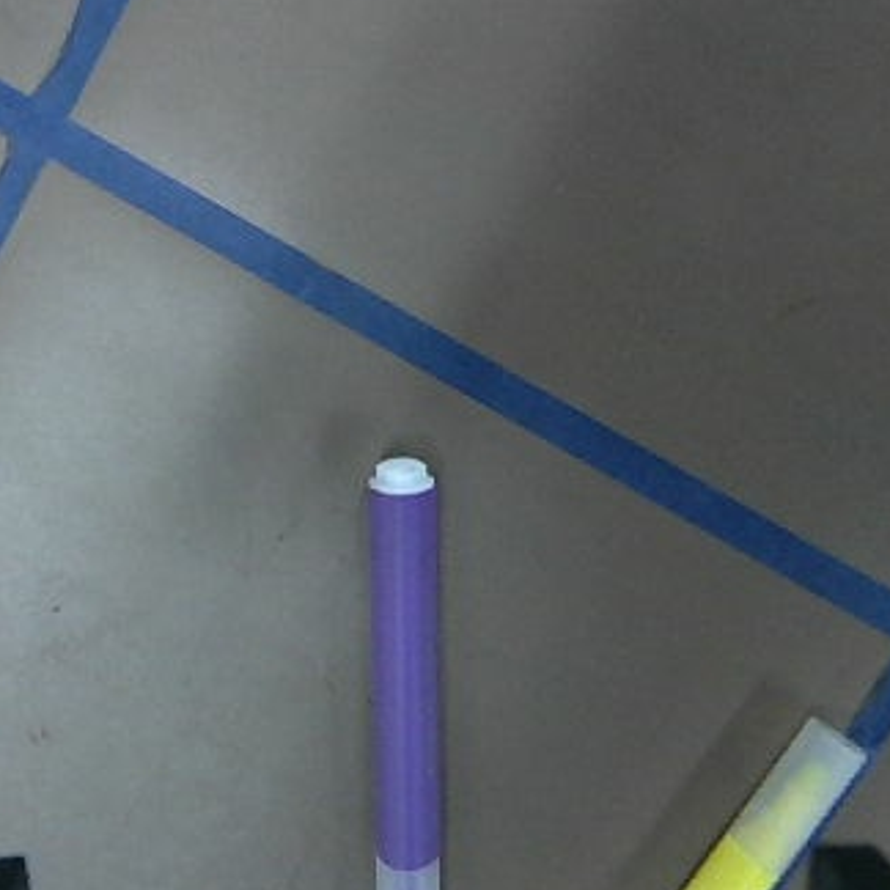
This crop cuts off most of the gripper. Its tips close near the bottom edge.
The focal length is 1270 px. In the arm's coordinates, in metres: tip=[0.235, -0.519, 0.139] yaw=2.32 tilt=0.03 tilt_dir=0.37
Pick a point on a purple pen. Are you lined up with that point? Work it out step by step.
Purple pen: pixel (405, 501)
Where the gripper would land: (376, 585)
Offset right in the picture ≈ 0.007 m
Offset up in the picture ≈ 0.021 m
Picture right, in the arm's axes = (cos(yaw), sin(yaw)) = (cos(2.32), sin(2.32)) = (-0.681, 0.732)
Picture up, in the arm's axes = (-sin(yaw), cos(yaw)) = (-0.732, -0.681)
Move = offset right × picture right + offset up × picture up = 0.007 × (-0.681, 0.732) + 0.021 × (-0.732, -0.681) = (-0.020, -0.009) m
New position = tip + move = (0.235, -0.519) + (-0.020, -0.009) = (0.215, -0.528) m
Distance to move = √((-0.020)² + (-0.009)²) = 0.022 m
Lined up (within 0.02 m)? 0.022 ≥ 0.02, so no
